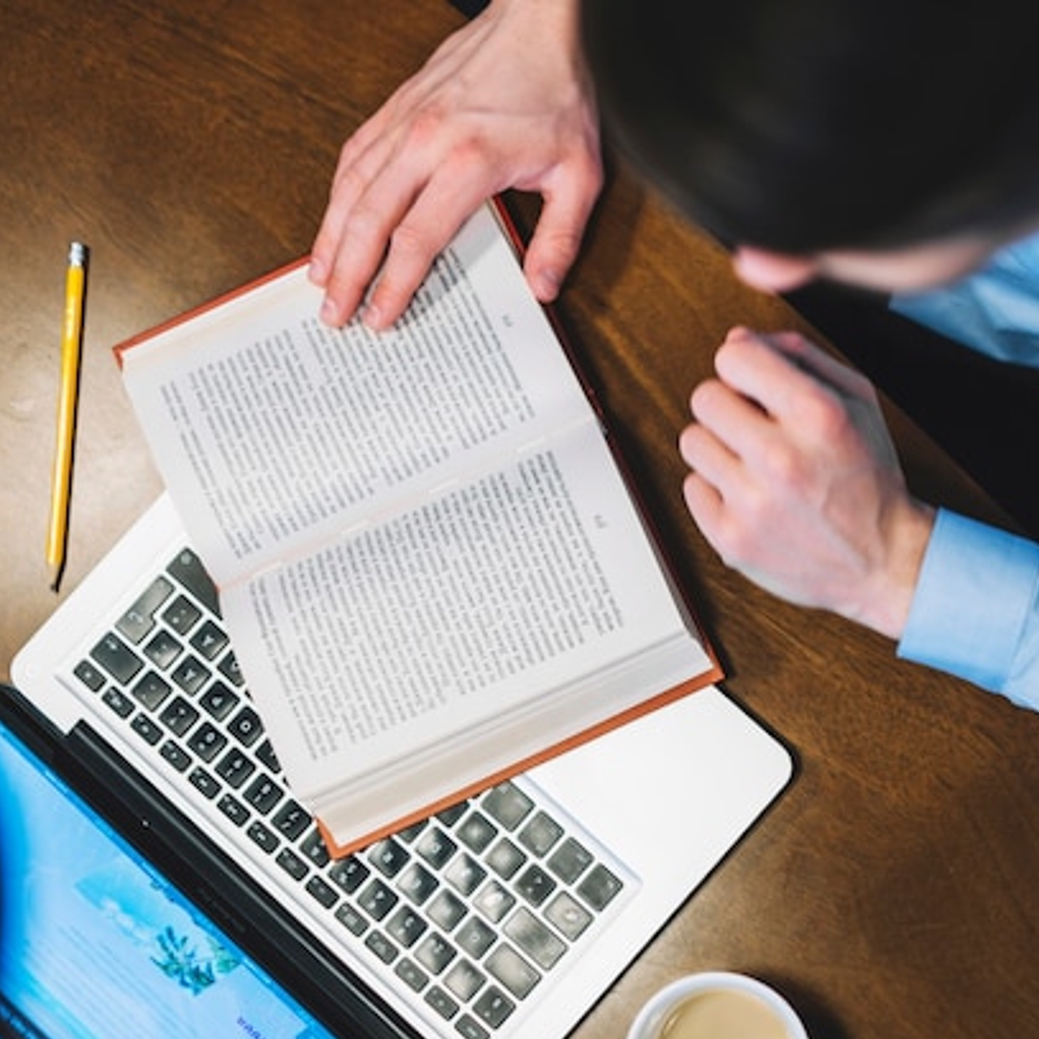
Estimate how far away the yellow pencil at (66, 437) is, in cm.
79.2
